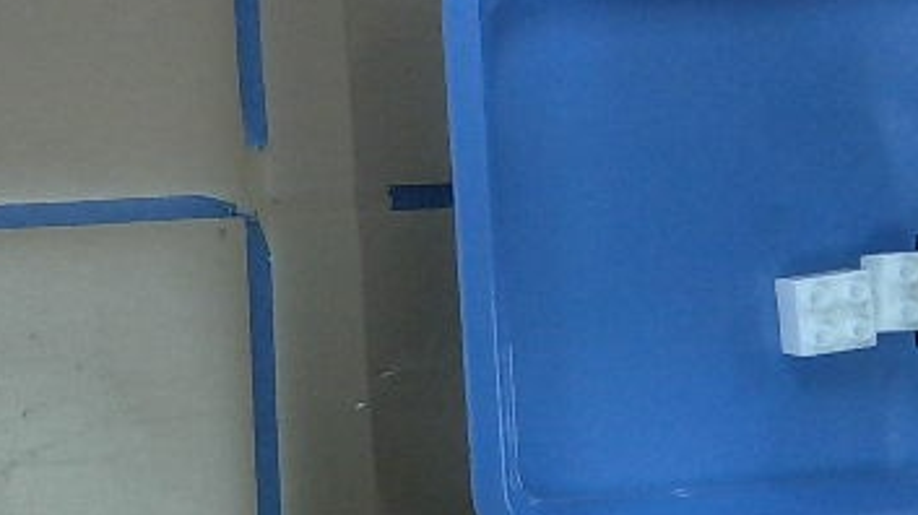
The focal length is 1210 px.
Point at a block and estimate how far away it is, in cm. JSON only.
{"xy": [828, 313], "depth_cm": 49.6}
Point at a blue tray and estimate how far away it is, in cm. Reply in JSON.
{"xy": [719, 94], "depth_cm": 50.6}
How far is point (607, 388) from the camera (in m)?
0.517
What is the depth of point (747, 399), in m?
0.519
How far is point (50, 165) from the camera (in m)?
0.502
